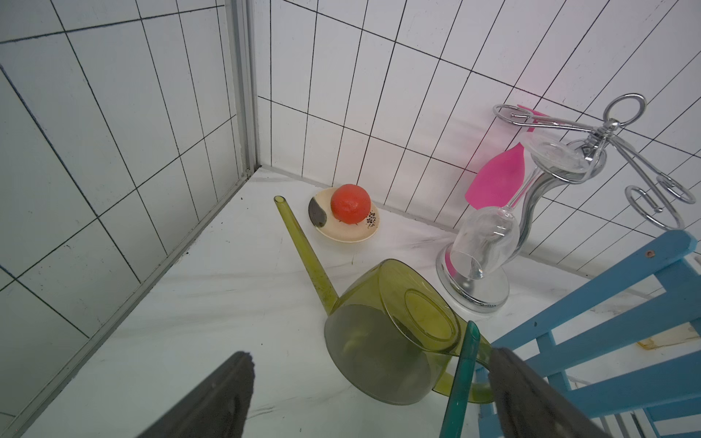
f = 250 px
[request] Checking: how far is the surface at (306,358) from my camera right now (cm)? A rough figure will do.
[reply] roughly 34 centimetres
[request] Which is at less depth: the surface at (492,281) or the surface at (546,353)?
[reply] the surface at (546,353)
[request] Compare the surface at (292,376) with the surface at (638,55): which one is closer to the camera?
[reply] the surface at (292,376)
[request] How much distance separates the camera from the surface at (130,44) (cm)? A rough figure will do.
[reply] roughly 28 centimetres
[request] distance from camera to the surface at (287,340) (cm)? A rough figure will do.
[reply] roughly 34 centimetres
[request] what's the real distance the surface at (130,44) to the surface at (492,281)
Report lengths in cm. A rough figure will do.
[reply] roughly 67 centimetres
